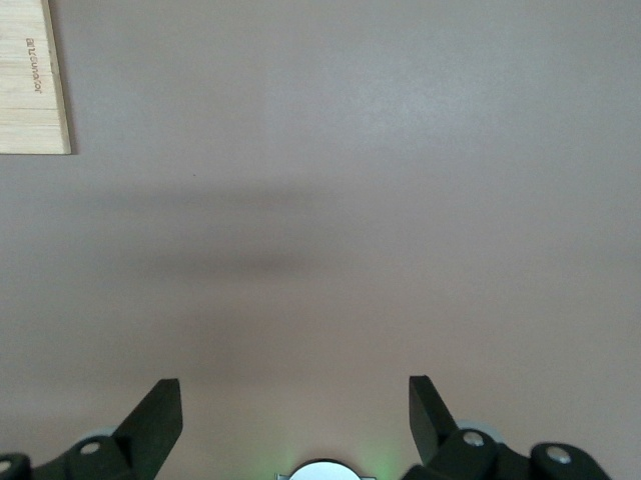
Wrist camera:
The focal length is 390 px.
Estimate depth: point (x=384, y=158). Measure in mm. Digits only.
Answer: 566
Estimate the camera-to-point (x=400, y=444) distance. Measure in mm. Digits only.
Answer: 687
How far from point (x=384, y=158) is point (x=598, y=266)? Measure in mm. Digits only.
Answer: 375
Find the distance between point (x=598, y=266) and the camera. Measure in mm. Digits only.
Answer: 595
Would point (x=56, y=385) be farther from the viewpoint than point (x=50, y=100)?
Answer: yep
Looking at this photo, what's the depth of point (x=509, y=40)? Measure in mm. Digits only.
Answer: 521
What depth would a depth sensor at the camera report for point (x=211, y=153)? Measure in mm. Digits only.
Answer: 572
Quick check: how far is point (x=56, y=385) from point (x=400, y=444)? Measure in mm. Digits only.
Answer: 619
